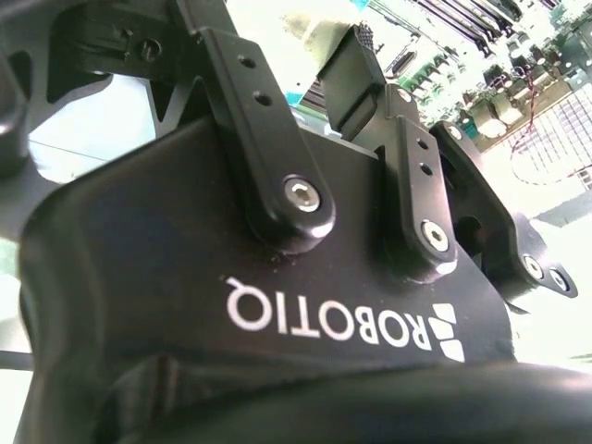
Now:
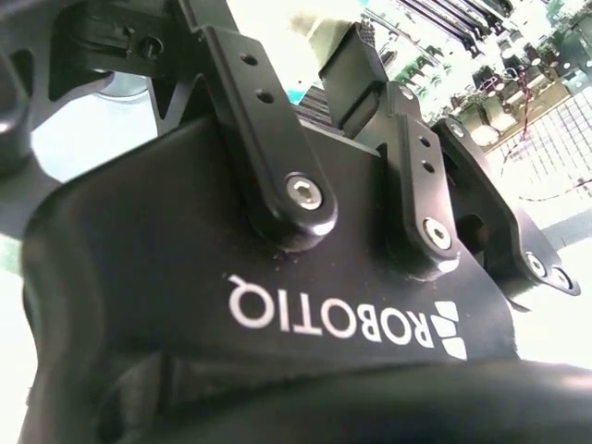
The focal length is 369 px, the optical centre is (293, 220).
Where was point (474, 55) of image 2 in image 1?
[485, 56]
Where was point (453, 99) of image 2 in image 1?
[465, 95]
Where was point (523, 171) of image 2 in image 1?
[529, 159]
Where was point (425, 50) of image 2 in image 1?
[442, 50]
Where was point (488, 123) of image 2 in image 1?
[497, 117]
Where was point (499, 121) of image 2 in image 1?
[507, 115]
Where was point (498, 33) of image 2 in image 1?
[508, 36]
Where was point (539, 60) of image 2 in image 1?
[544, 60]
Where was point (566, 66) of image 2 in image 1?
[568, 65]
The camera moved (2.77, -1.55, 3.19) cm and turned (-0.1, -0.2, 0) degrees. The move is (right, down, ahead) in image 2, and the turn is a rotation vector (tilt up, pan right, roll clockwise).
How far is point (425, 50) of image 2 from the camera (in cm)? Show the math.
Match in image 1: (442, 50)
Lens distortion: small
Without the rotation = (442, 50) rotated by (0.1, 0.2, 0) degrees = (444, 49)
Disparity in x = 444 - 425 = 19 px
Pixels from centre = 444 - 293 = 151 px
Depth = (focal length * move right - pixels from centre * move ahead) / disparity = (369 * 2.77 - 151 * 3.19) / 19 = (1022.13 - 481.69) / 19 = 540.44 / 19 = 28.4 cm
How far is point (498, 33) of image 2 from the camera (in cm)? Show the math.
Match in image 1: (508, 36)
Lens distortion: small
Without the rotation = (508, 36) rotated by (0.1, 0.2, 0) degrees = (510, 35)
Disparity in x = 510 - 498 = 12 px
Pixels from centre = 510 - 293 = 217 px
Depth = (focal length * move right - pixels from centre * move ahead) / disparity = (369 * 2.77 - 217 * 3.19) / 12 = (1022.13 - 692.23) / 12 = 329.9 / 12 = 27.5 cm
